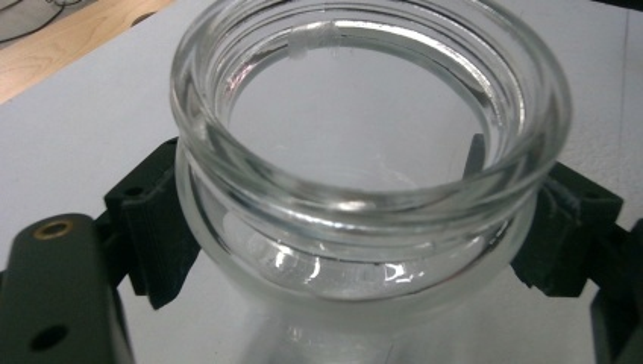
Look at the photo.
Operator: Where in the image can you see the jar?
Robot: (364, 152)
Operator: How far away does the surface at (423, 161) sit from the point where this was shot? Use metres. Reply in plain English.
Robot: Approximately 0.223 m.
